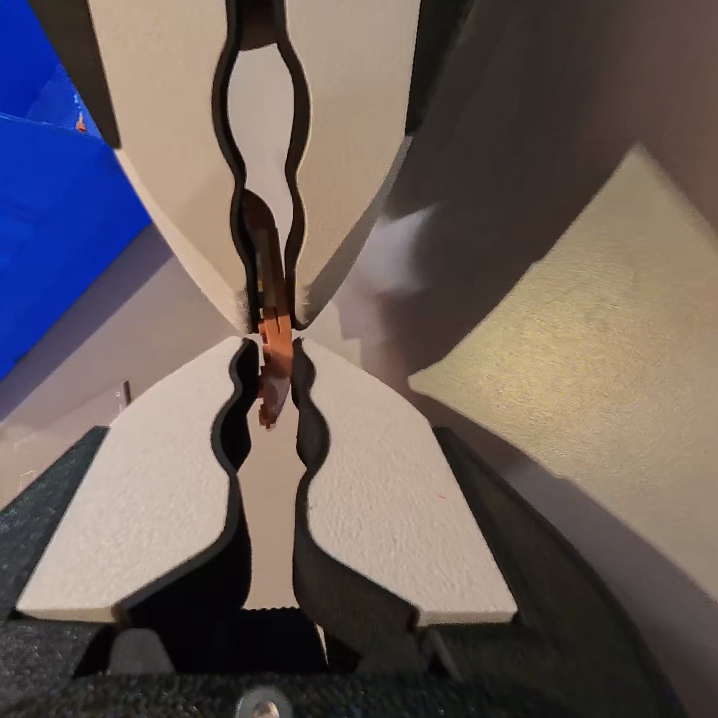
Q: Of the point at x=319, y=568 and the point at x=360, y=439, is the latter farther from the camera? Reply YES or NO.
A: YES
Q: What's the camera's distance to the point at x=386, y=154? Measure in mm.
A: 114
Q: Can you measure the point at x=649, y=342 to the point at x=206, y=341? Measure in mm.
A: 173
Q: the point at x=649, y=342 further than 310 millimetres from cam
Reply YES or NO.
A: NO
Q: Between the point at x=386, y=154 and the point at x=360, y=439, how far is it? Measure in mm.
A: 64
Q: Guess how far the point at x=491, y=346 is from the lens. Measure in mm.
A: 170
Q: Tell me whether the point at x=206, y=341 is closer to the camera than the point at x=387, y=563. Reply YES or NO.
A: NO
